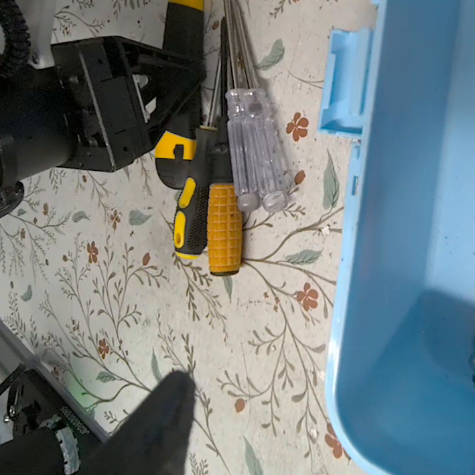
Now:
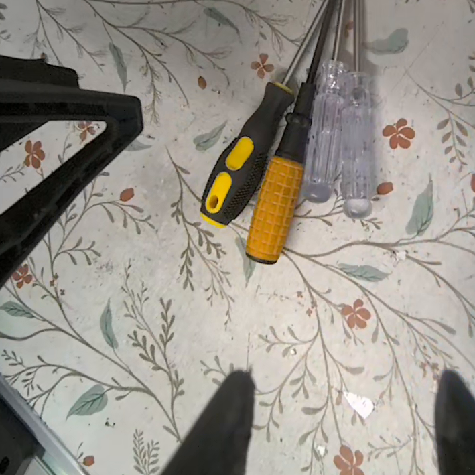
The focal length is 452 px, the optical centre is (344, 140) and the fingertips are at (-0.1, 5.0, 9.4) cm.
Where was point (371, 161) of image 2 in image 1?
[283, 159]
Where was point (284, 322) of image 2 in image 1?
[261, 323]
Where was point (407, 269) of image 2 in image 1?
[333, 241]
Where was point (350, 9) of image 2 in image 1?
[236, 44]
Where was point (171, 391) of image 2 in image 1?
[204, 411]
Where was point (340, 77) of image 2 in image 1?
[241, 100]
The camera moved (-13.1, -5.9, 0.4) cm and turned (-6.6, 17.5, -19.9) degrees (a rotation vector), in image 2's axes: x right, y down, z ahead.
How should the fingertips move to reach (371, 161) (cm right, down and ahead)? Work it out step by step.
In image 1: (283, 159)
Lens distortion: small
Corrected for the turn = (283, 159) rotated by (6.6, -17.5, 19.9) degrees = (140, 57)
Disparity in x = 140 - 371 = -231 px
Pixels from centre = 140 - 344 = -204 px
Depth = (focal length × move right - pixels from centre × move ahead) / disparity = (452 × (-13.1) - (-204) × 0.4) / (-231) = (-5921.2 - (-81.6)) / (-231) = -5839.6 / (-231) = 25.3 cm
Right of the camera = (x - centre x) × depth / focal length = (371 - 344) × 25.3 / 452 = 1.5 cm
Down from the camera = (y - centre y) × depth / focal length = (161 - 140) × 25.3 / 452 = 1.2 cm
Offset = (right, down, depth) - fingertips = (1.5, 1.2, 25.3) - (-0.1, 5.0, 9.4) = (1.6, -3.8, 15.9) cm
Would closing now pinch that exact spot? no
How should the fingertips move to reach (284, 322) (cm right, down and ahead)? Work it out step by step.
In image 1: (261, 323)
Lens distortion: small
Corrected for the turn = (261, 323) rotated by (6.6, -17.5, 19.9) degrees = (57, 218)
Disparity in x = 57 - 284 = -227 px
Pixels from centre = 57 - 344 = -287 px
Depth = (focal length × move right - pixels from centre × move ahead) / disparity = (452 × (-13.1) - (-287) × 0.4) / (-227) = (-5921.2 - (-114.8)) / (-227) = -5806.4 / (-227) = 25.6 cm
Right of the camera ≈ -3.4 cm
Down from the camera ≈ 9.7 cm
Offset = (right, down, depth) - fingertips = (-3.4, 9.7, 25.6) - (-0.1, 5.0, 9.4) = (-3.3, 4.7, 16.2) cm
Would closing now pinch that exact spot? no
